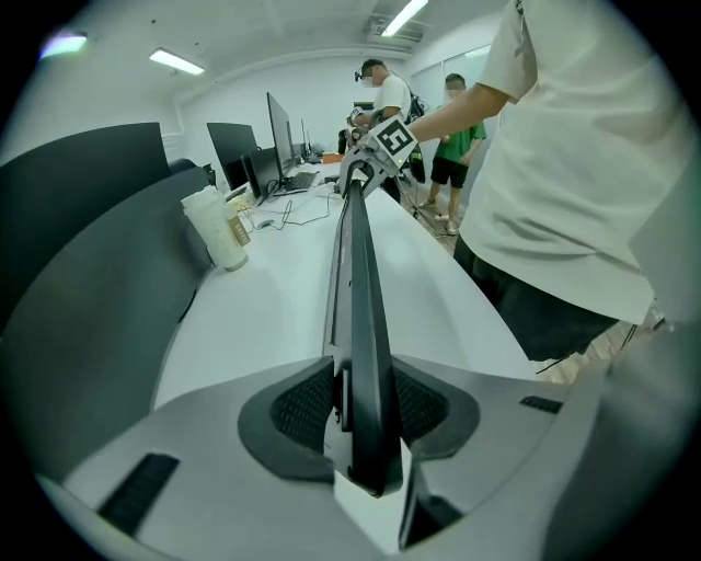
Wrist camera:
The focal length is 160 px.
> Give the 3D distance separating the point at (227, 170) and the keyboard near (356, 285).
That's roughly 97.3 cm.
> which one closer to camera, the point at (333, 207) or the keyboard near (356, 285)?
The keyboard near (356, 285) is closer to the camera.
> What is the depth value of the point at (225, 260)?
The camera is 33.2 cm from the point at (225, 260).
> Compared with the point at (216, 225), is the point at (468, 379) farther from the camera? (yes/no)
No.
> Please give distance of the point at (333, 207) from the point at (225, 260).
They're about 39.2 cm apart.
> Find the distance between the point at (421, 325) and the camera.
Close to 22.3 cm.
